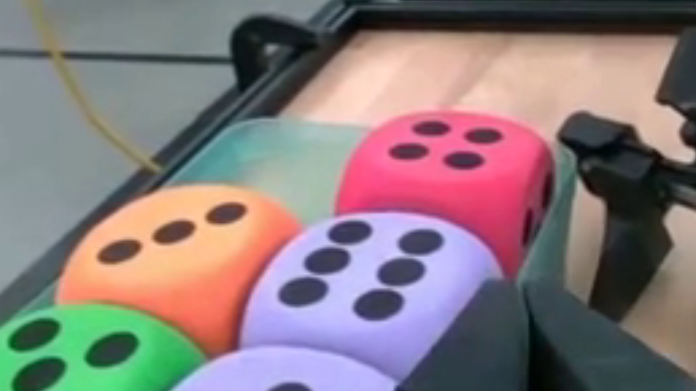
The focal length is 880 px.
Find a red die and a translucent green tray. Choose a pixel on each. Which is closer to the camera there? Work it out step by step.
Red die: at (451, 165), depth ~ 36.1 cm
Translucent green tray: at (279, 157), depth ~ 43.3 cm
Depths: 36.1 < 43.3
Answer: red die
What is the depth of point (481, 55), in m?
0.669
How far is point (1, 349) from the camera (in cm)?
29.0
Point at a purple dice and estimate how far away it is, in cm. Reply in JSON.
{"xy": [373, 279], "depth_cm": 30.5}
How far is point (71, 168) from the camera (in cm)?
231.4
